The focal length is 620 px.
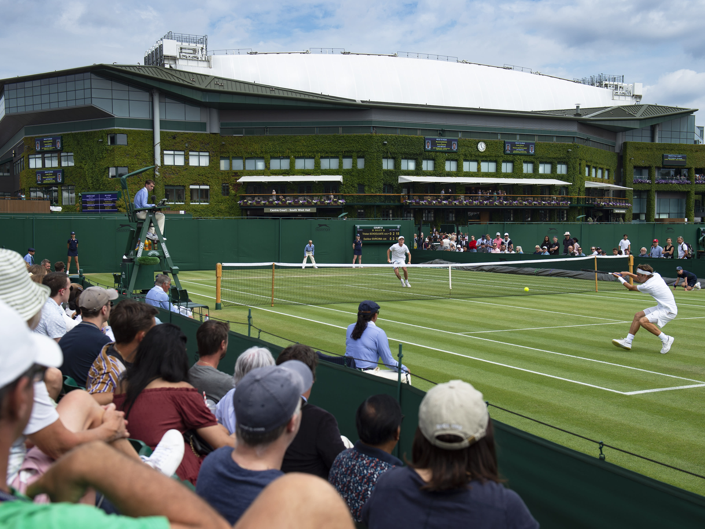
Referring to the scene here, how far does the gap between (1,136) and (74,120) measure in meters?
22.0

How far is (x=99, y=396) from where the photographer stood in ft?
15.7

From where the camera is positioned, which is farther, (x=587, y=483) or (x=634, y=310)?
(x=634, y=310)

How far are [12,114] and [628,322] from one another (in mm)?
59767

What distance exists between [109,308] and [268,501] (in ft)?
17.6

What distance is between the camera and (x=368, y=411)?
12.9ft

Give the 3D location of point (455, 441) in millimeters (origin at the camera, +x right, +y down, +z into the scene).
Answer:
(463, 795, 2772)

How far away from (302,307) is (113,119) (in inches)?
1708

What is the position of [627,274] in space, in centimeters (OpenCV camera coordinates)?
(577, 22, 1297)

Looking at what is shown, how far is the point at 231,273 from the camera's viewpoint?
1292 inches

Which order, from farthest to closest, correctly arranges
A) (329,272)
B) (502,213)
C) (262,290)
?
1. (502,213)
2. (329,272)
3. (262,290)

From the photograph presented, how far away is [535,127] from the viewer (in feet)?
222

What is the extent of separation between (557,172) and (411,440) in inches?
2628

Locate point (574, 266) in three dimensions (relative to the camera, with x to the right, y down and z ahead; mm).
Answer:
(11111, 121, 30910)

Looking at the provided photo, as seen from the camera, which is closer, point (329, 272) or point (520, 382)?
point (520, 382)

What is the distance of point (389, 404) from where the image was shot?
398 cm

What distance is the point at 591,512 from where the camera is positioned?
4.08 m

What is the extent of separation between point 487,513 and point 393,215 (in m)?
59.7

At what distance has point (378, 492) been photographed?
2.93m

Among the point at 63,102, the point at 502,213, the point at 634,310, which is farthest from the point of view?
the point at 502,213

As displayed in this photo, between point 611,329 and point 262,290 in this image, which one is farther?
point 262,290

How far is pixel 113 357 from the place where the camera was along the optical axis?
526cm

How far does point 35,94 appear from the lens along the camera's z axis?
56.9m
